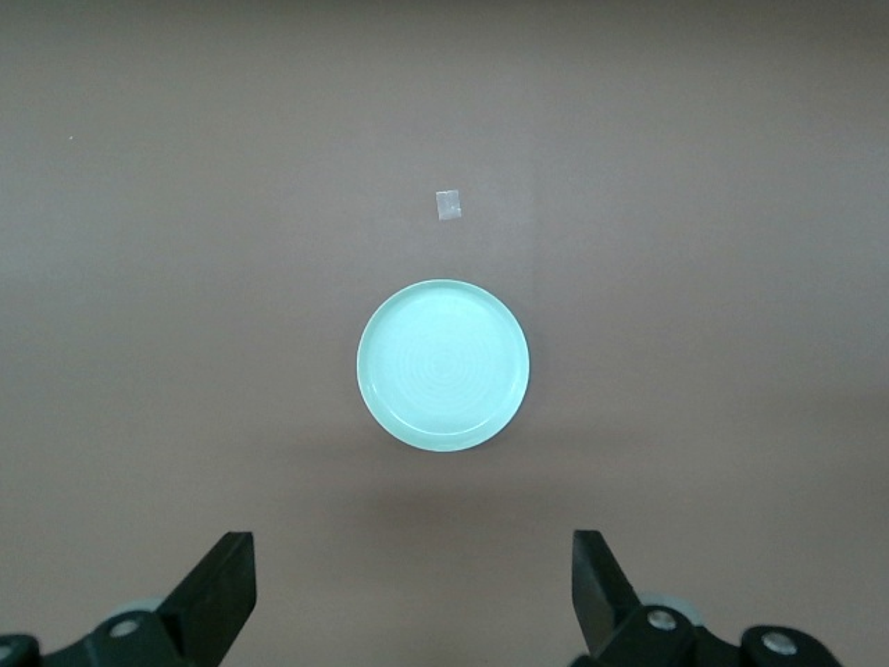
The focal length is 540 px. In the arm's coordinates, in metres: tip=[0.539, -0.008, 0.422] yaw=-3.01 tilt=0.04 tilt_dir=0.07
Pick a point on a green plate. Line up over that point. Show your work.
Green plate: pixel (445, 364)
Spot straight below the gripper: (454, 364)
Gap right in the image ≈ -0.010 m
Gap up in the image ≈ 0.000 m
Image right, in the arm's axes = (cos(yaw), sin(yaw)) = (cos(-3.01), sin(-3.01)) = (-0.991, -0.131)
Image up, in the arm's axes = (-sin(yaw), cos(yaw)) = (0.131, -0.991)
Move = gap right · image right + gap up · image up = -0.010 · (-0.991, -0.131) + 0.000 · (0.131, -0.991) = (0.010, 0.001) m
New position = tip + move = (0.539, -0.008) + (0.010, 0.001) = (0.549, -0.007) m
Distance to move = √(0.010² + 0.001²) = 0.010 m
Lined up before moving (within 0.02 m)? 0.010 < 0.02, so yes
